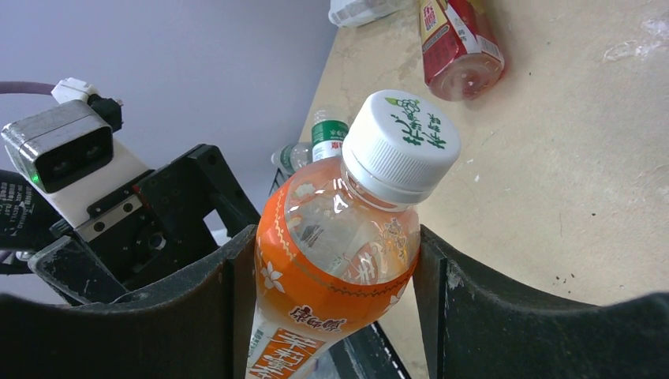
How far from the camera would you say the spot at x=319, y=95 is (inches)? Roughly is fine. 28
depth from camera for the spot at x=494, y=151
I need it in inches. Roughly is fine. 13
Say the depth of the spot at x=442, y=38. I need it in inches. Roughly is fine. 13
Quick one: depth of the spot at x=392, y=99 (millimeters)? 99
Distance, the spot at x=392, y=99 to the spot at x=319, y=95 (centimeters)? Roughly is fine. 65
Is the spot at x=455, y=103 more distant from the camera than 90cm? no
